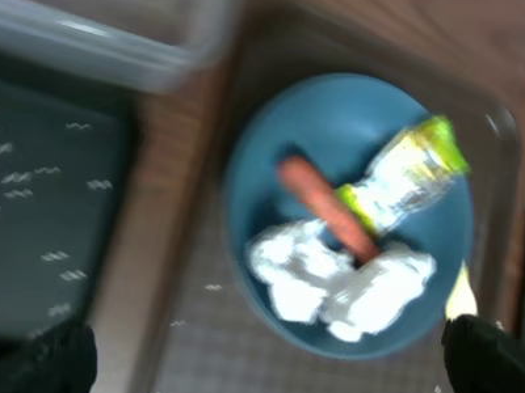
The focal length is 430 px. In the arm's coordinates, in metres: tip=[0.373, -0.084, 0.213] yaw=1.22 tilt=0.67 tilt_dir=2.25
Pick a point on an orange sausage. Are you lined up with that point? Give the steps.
Orange sausage: pixel (303, 180)
Where the gripper would land if it went straight down: (144, 265)
Offset right in the image ≈ 0.107 m
Offset up in the image ≈ 0.063 m
Image right, in the arm's axes = (cos(yaw), sin(yaw)) = (cos(1.22), sin(1.22)) = (0.344, 0.939)
Image up, in the arm's axes = (-sin(yaw), cos(yaw)) = (-0.939, 0.344)
Move = offset right * image right + offset up * image up = 0.107 * (0.344, 0.939) + 0.063 * (-0.939, 0.344) = (-0.022, 0.122) m
New position = tip + move = (0.373, -0.084) + (-0.022, 0.122) = (0.351, 0.038) m
Distance to move = sqrt((-0.022)^2 + 0.122^2) = 0.124 m
Lined up (within 0.02 m)? 0.124 >= 0.02, so no
